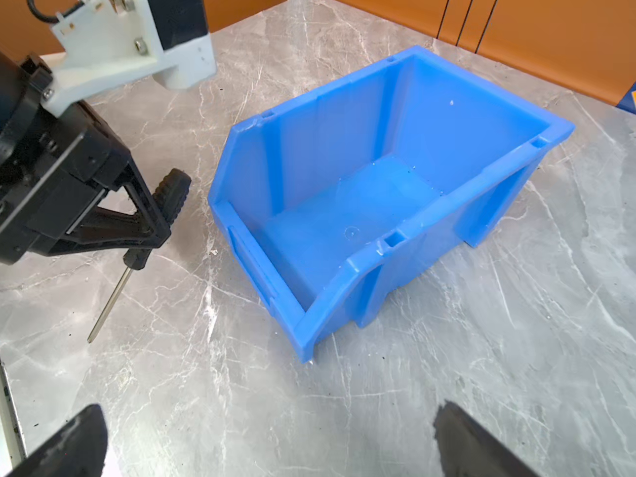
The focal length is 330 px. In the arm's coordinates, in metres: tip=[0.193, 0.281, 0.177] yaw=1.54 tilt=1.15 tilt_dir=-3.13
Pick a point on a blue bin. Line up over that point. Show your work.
Blue bin: pixel (381, 169)
Where the gripper would land: (287, 475)
Offset right in the image ≈ 0.120 m
Offset up in the image ≈ 0.270 m
Image right, in the arm's axes = (cos(yaw), sin(yaw)) = (cos(1.54), sin(1.54)) = (0.031, 1.000)
Image up, in the arm's axes = (-sin(yaw), cos(yaw)) = (-1.000, 0.031)
Move = offset right · image right + offset up · image up = 0.120 · (0.031, 1.000) + 0.270 · (-1.000, 0.031) = (-0.266, 0.128) m
New position = tip + move = (0.193, 0.281) + (-0.266, 0.128) = (-0.073, 0.409) m
Length of the move = √((-0.266)² + 0.128²) = 0.295 m
Lined up before moving (within 0.02 m)? 0.295 ≥ 0.02, so no
